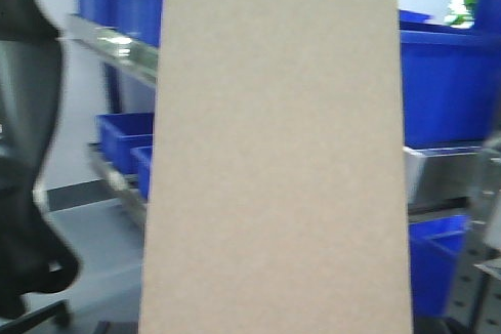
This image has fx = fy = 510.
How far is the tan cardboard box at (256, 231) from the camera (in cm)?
8.6
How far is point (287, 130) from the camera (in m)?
0.090
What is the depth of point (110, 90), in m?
2.085
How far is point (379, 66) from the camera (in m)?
0.092
